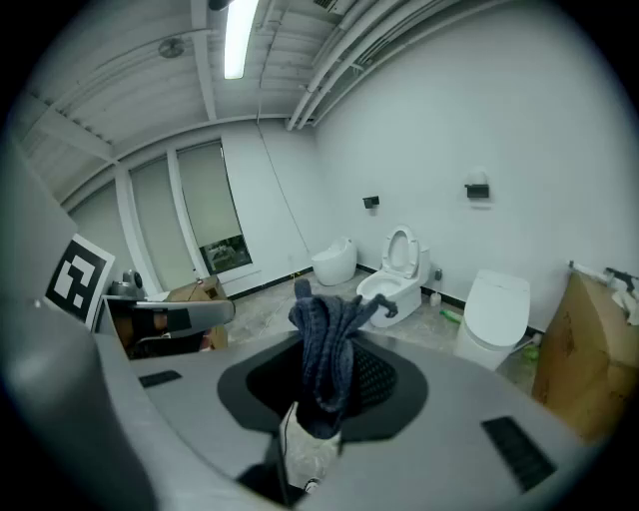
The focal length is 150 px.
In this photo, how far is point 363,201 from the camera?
5.793 feet

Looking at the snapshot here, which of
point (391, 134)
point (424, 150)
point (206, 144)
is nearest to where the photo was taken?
point (424, 150)

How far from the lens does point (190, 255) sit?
181.9 cm

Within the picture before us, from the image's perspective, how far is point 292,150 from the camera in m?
2.201

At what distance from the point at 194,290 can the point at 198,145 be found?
2165mm

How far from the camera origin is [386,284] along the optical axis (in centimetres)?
134.4

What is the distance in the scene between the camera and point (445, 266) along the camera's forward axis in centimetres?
118.0

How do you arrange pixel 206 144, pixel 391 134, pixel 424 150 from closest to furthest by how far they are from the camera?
pixel 424 150, pixel 391 134, pixel 206 144

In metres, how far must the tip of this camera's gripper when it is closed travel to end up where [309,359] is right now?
0.025

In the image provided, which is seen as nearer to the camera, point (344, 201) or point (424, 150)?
point (424, 150)

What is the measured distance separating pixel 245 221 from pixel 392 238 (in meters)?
2.039

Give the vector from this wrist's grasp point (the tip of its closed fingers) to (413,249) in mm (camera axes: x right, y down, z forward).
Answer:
(767, -116, 1021)

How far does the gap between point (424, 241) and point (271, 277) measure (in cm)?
226.1

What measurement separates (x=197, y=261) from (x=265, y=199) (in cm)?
141.8

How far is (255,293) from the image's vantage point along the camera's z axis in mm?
2281

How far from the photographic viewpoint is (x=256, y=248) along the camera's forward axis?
227.5cm

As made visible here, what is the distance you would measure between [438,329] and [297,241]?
89.49 inches

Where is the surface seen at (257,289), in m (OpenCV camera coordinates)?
(-1.075, 0.555, 2.365)

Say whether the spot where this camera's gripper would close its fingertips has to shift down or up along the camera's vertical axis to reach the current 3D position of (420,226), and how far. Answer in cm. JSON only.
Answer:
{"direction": "up", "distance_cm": 35.5}

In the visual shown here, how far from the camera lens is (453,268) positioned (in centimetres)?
111.1

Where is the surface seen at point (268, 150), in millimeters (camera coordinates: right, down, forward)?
(-857, -1709, 2043)

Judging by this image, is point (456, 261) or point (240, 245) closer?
point (456, 261)

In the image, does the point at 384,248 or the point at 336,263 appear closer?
the point at 384,248

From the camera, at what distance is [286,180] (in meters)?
2.273

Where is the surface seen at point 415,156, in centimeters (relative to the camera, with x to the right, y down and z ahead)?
(86.4, -92.3, 109.7)

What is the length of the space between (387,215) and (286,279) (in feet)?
6.169

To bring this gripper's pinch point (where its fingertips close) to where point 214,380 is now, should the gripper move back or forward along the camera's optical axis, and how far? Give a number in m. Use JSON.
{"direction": "back", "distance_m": 0.065}
